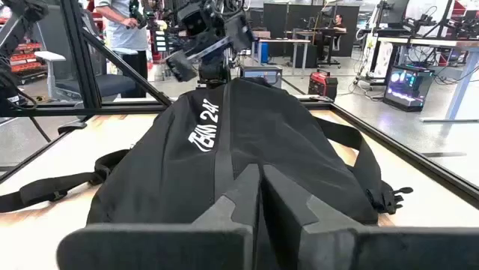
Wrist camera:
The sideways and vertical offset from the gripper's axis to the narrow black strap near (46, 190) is 29.0 centimeters left and 14.0 centimeters down.
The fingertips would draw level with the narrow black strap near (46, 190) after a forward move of 19.9 centimeters.
